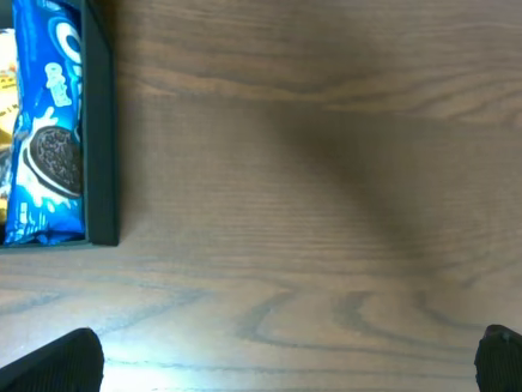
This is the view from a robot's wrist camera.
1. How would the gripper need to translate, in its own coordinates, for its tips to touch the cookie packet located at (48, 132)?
Head 15.1 centimeters left, 1.7 centimeters up and 16.9 centimeters forward.
